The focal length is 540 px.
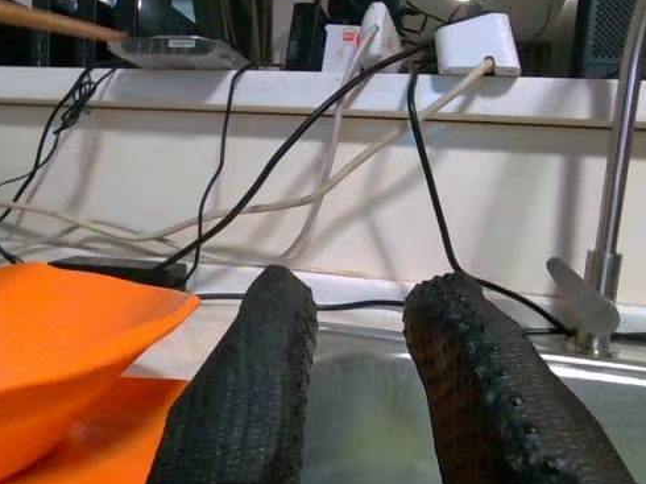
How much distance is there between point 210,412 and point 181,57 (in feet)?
1.688

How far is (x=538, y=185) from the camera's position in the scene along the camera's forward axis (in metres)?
0.507

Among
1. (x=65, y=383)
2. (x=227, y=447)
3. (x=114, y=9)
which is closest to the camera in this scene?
(x=227, y=447)

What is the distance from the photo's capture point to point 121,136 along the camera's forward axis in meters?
0.609

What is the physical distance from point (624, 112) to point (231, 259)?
15.98 inches

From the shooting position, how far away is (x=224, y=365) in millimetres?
68

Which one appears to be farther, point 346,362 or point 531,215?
point 531,215

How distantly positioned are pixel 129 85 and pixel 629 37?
481 millimetres

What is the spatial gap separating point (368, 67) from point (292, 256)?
210 mm

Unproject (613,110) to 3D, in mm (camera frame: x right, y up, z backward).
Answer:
(256, 116, -458)

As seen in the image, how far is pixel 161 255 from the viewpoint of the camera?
0.592m

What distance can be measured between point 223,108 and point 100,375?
42.8cm

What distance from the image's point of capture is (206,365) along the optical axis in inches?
2.79

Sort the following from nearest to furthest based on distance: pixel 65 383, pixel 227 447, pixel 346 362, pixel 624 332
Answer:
1. pixel 227 447
2. pixel 65 383
3. pixel 346 362
4. pixel 624 332

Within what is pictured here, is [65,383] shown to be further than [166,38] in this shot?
No

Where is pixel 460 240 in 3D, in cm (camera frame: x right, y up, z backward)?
(13.9, 0.1, -53.0)

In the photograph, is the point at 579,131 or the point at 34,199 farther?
the point at 34,199

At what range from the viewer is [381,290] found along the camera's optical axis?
21.47 inches

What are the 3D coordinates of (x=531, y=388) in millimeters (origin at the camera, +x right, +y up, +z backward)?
(26, -18, -64)

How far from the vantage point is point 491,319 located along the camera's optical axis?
0.258ft

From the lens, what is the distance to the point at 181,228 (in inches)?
22.46

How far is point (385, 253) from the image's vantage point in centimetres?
55.1

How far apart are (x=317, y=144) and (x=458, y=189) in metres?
0.154
